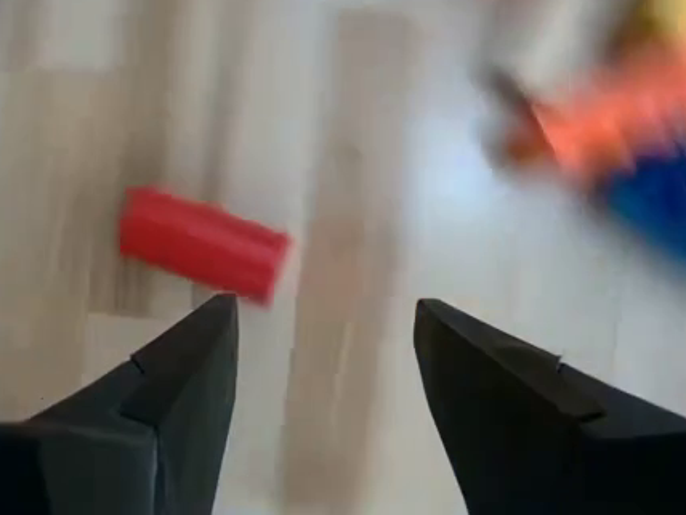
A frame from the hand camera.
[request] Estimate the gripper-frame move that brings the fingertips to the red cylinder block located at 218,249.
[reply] It's 1.4 inches left, 0.8 inches down and 3.4 inches forward in the gripper's frame.
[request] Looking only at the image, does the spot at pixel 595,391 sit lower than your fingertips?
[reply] Yes.
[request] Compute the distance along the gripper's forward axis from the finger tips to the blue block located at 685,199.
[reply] Looks like 3.4 inches.
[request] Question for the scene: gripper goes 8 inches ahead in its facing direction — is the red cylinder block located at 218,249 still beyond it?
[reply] no
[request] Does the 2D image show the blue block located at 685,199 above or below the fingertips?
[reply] In the 2D image, the blue block located at 685,199 is above the fingertips.
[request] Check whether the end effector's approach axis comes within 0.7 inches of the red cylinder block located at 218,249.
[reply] no
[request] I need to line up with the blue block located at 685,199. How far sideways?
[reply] Should be 5.4 inches right.
